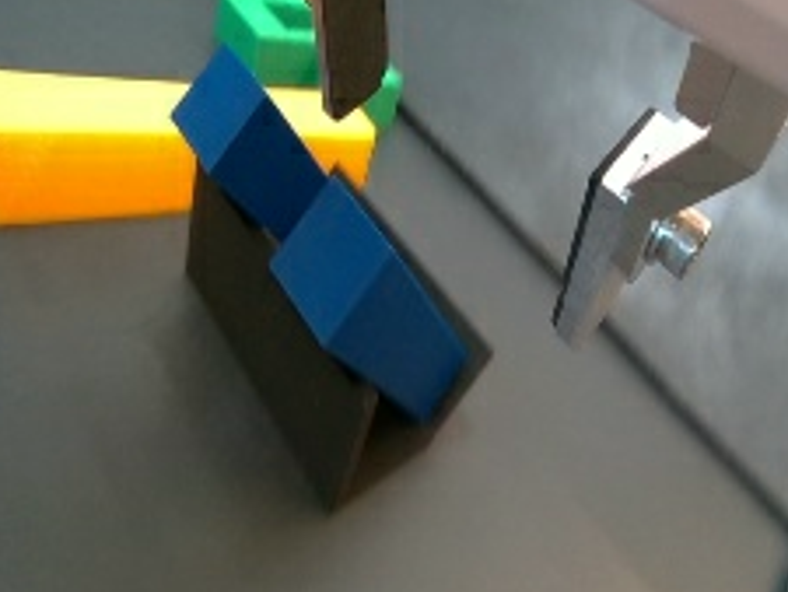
When you look at this photo, can you tell me which of the two, the long yellow bar or the blue block located at (358, 296), is positioned farther away from the camera that took it? the long yellow bar
How wide do my fingers need to spread to hold the blue block located at (358, 296)? Roughly is fine. Spell it out. three centimetres
